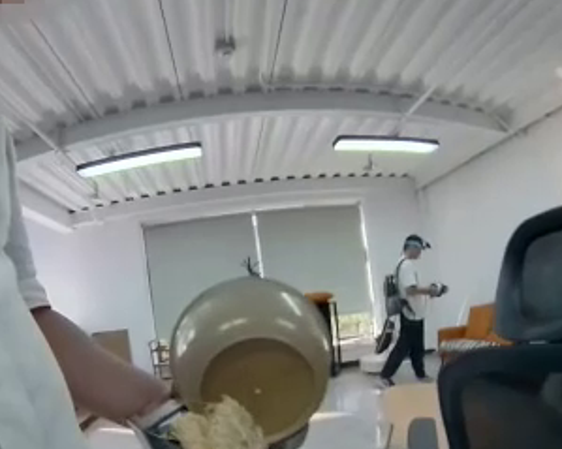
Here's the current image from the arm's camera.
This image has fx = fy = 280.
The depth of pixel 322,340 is 15 centimeters.
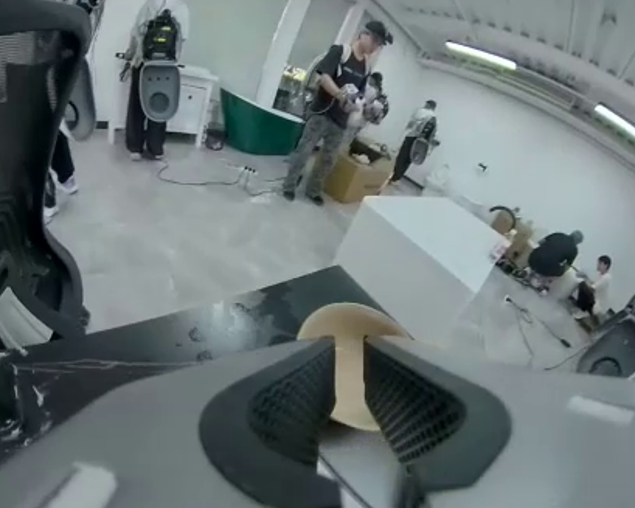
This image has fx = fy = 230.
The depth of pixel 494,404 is 5 centimeters.
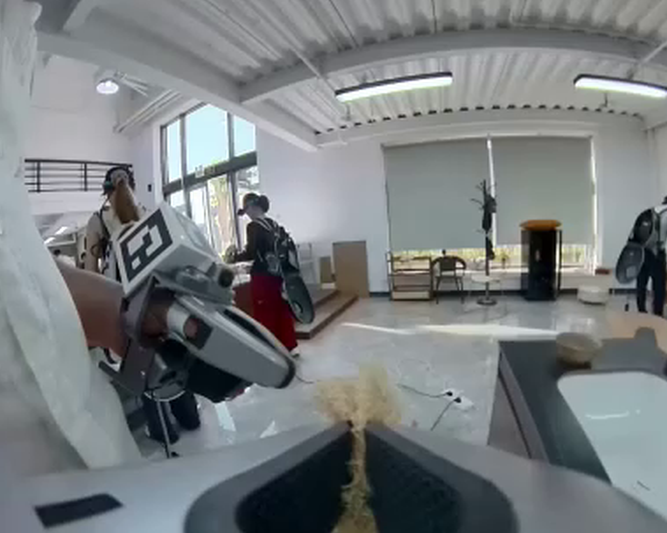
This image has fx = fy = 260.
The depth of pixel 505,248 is 339 centimeters.
